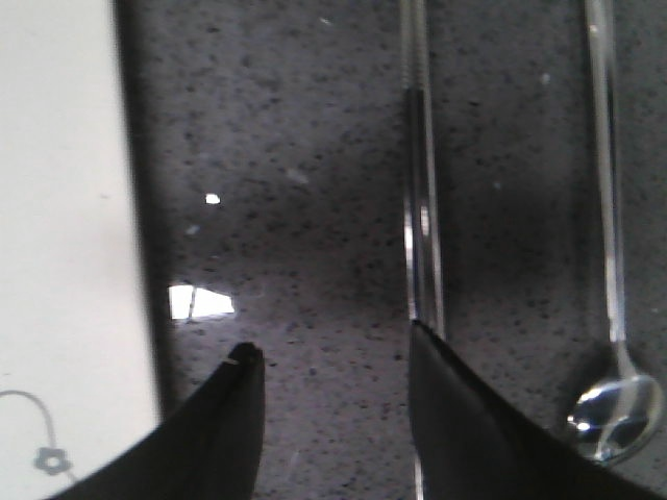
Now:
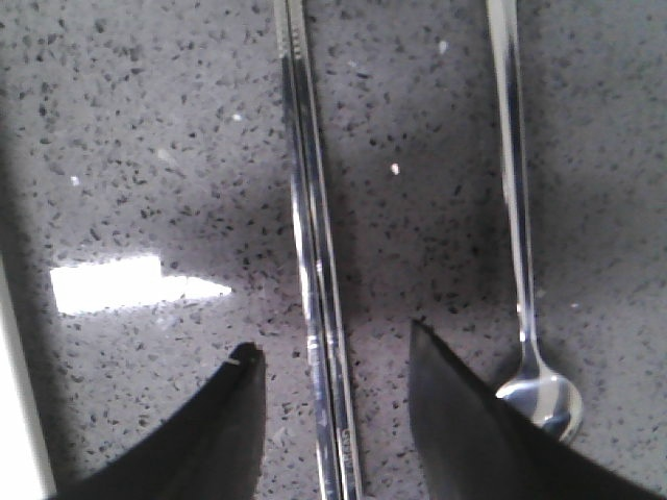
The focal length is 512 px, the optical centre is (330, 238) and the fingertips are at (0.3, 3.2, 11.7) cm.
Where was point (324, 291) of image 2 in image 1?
[429, 298]
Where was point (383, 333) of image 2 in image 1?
[479, 338]
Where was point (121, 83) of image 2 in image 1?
[260, 111]
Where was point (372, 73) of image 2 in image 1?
[482, 101]
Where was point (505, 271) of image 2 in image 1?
[594, 279]
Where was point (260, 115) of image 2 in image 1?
[379, 138]
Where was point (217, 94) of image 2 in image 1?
[343, 120]
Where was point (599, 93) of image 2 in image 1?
out of view
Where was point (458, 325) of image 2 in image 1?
[548, 329]
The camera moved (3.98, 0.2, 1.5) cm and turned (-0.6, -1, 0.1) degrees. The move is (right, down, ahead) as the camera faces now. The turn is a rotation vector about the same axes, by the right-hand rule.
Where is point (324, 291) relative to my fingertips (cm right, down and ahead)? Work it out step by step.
Same point in image 1: (429, 298)
Lens distortion: small
Corrected for the turn = (429, 298) rotated by (0.6, 1, -0.1) degrees = (438, 293)
Disparity in x = 438 - 324 = 114 px
Pixels from centre = 438 - 330 = 108 px
Depth = (focal length · move right - pixels from centre · move ahead) / disparity = (512 · 3.98 - 108 · 1.5) / 114 = (2037.76 - 162) / 114 = 1875.76 / 114 = 16.5 cm
Right of the camera = (x - centre x) · depth / focal length = (324 - 330) · 16.5 / 512 = -0.2 cm
Down from the camera = (y - centre y) · depth / focal length = (291 - 238) · 16.5 / 512 = 1.7 cm
From the fingertips = (right, down, depth) - fingertips = (-0.2, 1.7, 16.5) - (0.3, 3.2, 11.7) = (-0.5, -1.5, 4.8) cm
Between the fingers? no
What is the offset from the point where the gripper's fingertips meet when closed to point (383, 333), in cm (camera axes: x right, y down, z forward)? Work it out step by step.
Same point in image 1: (479, 338)
Lens distortion: small
Corrected for the turn = (479, 338) rotated by (0.6, 1, -0.1) degrees = (489, 333)
Disparity in x = 489 - 383 = 106 px
Pixels from centre = 489 - 330 = 159 px
Depth = (focal length · move right - pixels from centre · move ahead) / disparity = (512 · 3.98 - 159 · 1.5) / 106 = (2037.76 - 238.5) / 106 = 1799.26 / 106 = 17.0 cm
Right of the camera = (x - centre x) · depth / focal length = (383 - 330) · 17.0 / 512 = 1.8 cm
Down from the camera = (y - centre y) · depth / focal length = (333 - 238) · 17.0 / 512 = 3.2 cm
From the fingertips = (right, down, depth) - fingertips = (1.8, 3.2, 17.0) - (0.3, 3.2, 11.7) = (1.5, 0.0, 5.3) cm
Between the fingers? no
